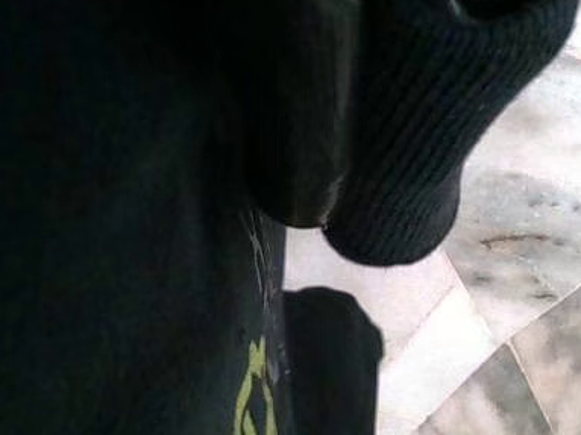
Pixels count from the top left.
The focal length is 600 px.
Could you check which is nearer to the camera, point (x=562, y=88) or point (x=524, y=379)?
That's point (x=562, y=88).
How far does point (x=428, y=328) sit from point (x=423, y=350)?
Close to 0.035 m.
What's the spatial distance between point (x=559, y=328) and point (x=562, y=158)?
Around 0.238 m.
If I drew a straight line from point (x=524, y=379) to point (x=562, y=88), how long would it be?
That's roughly 0.397 m.
